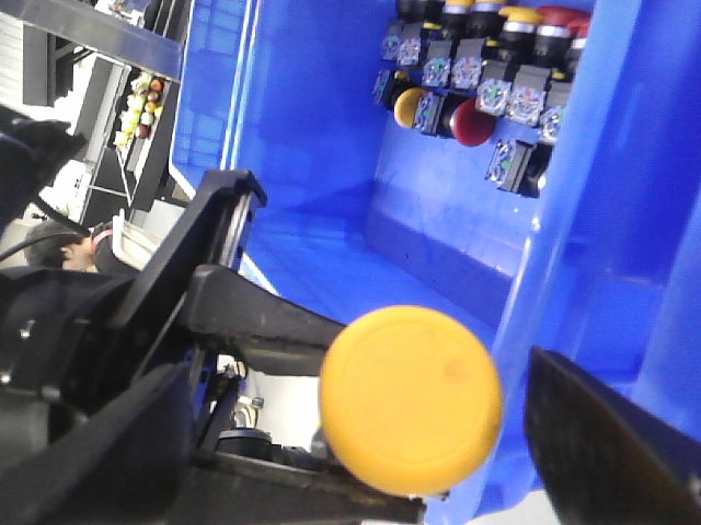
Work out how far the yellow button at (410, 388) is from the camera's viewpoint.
4 inches
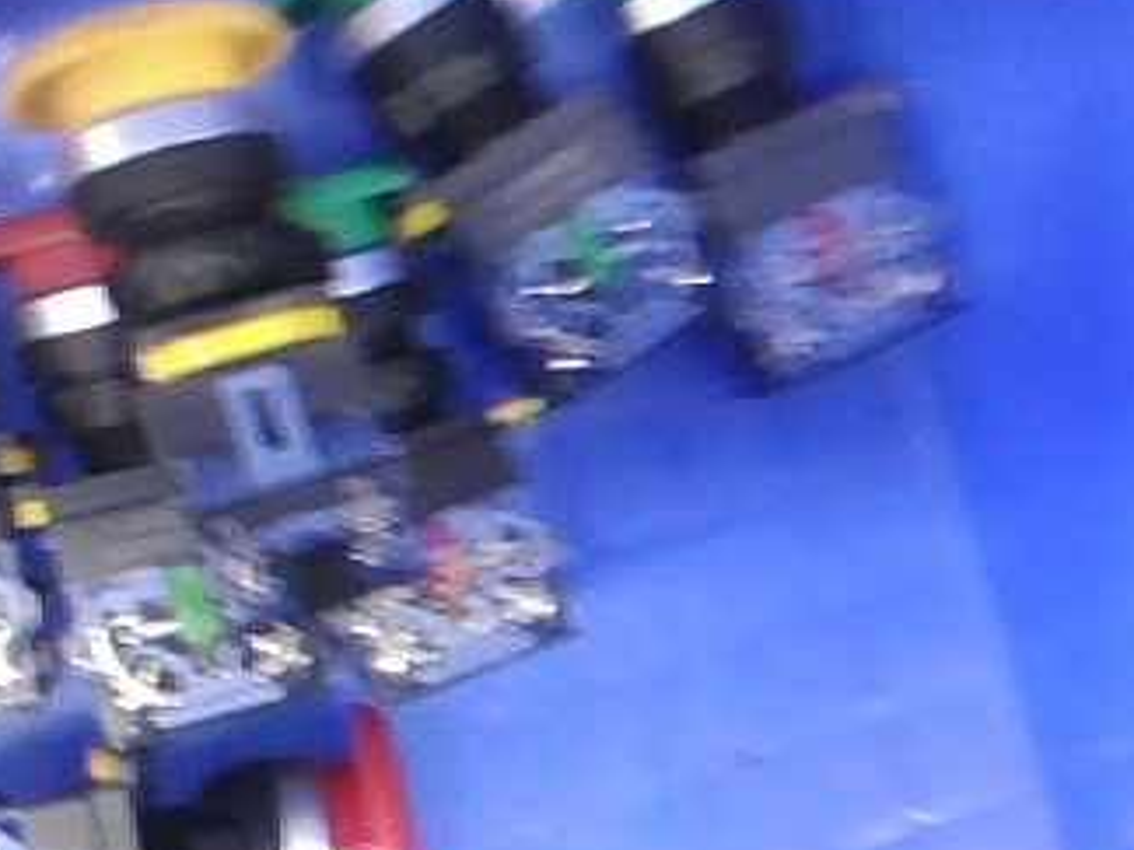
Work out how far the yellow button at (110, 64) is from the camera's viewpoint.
8 inches
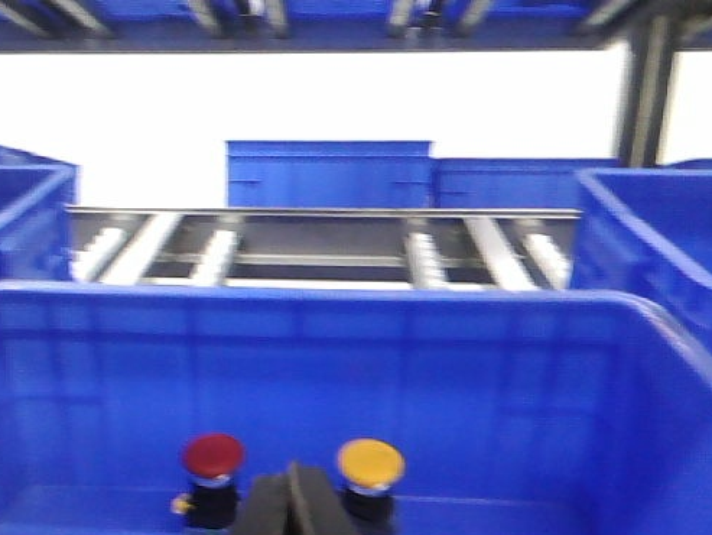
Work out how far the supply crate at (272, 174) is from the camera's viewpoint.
50 inches
